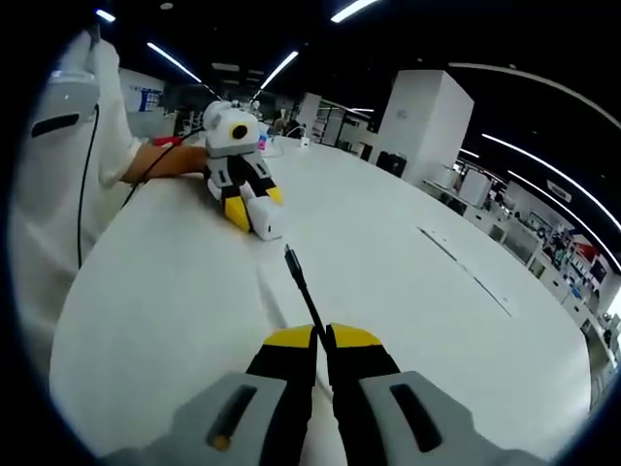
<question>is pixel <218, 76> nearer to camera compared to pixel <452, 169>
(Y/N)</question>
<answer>N.</answer>
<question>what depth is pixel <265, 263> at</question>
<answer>20 centimetres.</answer>
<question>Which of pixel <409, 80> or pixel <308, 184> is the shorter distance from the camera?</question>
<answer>Pixel <308, 184>.</answer>
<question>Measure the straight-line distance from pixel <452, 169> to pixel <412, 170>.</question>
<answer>58 centimetres.</answer>
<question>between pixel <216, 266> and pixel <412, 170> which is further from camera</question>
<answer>Pixel <412, 170>.</answer>
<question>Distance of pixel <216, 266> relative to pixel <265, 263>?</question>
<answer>5 centimetres.</answer>
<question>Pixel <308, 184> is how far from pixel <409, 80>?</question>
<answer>351 centimetres.</answer>
